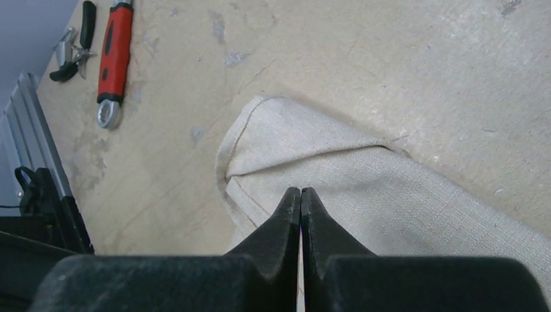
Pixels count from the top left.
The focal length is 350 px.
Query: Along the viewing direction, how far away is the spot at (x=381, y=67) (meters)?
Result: Its depth is about 0.201 meters.
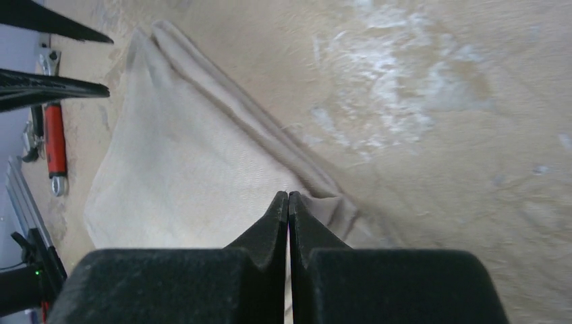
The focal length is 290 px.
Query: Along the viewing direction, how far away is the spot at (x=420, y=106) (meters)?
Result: Its depth is about 0.140 meters.
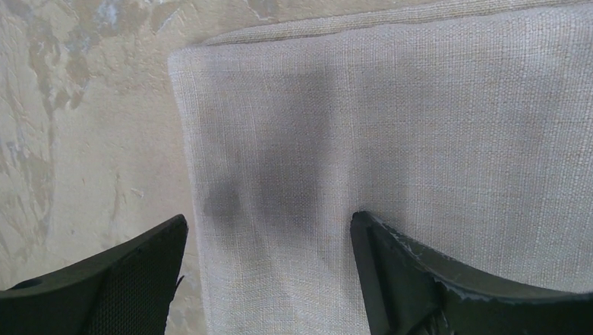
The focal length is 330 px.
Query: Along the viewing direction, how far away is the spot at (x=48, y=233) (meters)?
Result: Its depth is about 0.234 meters.
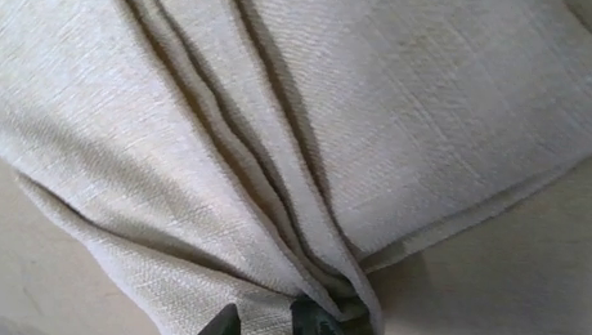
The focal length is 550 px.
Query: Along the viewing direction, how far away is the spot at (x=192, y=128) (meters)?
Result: Its depth is about 0.120 meters.
